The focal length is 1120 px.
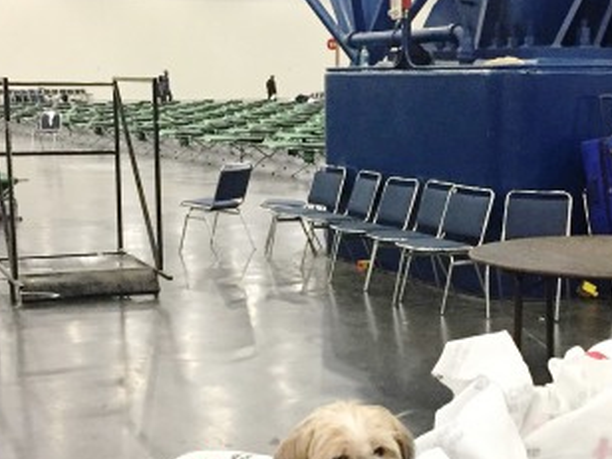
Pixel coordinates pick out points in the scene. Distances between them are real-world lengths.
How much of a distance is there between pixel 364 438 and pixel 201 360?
455 cm

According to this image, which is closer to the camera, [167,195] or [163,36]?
[167,195]

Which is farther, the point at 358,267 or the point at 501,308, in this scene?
the point at 358,267

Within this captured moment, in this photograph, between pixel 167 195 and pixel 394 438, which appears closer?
pixel 394 438

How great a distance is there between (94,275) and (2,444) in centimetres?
322

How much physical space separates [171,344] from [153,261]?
2.87 meters

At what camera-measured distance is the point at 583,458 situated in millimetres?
2068

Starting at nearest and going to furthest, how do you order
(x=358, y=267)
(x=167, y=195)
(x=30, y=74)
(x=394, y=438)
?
(x=394, y=438) < (x=358, y=267) < (x=167, y=195) < (x=30, y=74)

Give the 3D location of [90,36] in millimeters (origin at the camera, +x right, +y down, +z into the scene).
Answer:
(-5610, -4988, 30351)

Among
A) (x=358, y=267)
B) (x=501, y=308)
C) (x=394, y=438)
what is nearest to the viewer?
(x=394, y=438)

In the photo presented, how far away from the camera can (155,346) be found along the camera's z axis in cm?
649

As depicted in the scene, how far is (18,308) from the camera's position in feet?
24.7

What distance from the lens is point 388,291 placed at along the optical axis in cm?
812

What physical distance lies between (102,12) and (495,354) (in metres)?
29.4

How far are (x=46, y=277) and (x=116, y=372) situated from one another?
2.13 m

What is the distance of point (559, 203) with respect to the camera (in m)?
7.20

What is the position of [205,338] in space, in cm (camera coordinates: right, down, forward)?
(-59, 65, 665)

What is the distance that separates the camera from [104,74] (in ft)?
102

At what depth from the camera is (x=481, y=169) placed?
7902 millimetres

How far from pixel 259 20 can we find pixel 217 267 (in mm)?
23680

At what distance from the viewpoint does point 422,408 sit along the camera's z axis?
512cm

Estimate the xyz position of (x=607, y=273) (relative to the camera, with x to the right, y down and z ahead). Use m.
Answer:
(1.20, 0.17, 4.40)

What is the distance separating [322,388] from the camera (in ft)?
18.1
